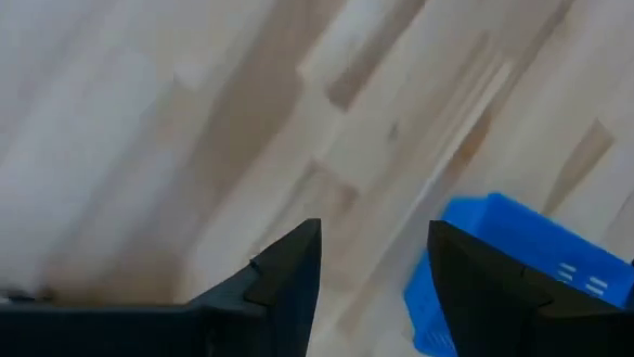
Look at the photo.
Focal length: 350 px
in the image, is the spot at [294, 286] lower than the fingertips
Yes.
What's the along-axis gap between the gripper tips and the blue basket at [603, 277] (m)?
The blue basket at [603, 277] is 0.136 m ahead.
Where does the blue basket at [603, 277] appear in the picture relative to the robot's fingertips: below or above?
The blue basket at [603, 277] appears below the robot's fingertips in the picture.
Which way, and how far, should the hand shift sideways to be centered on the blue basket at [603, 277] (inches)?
Close to 7.5 in right.
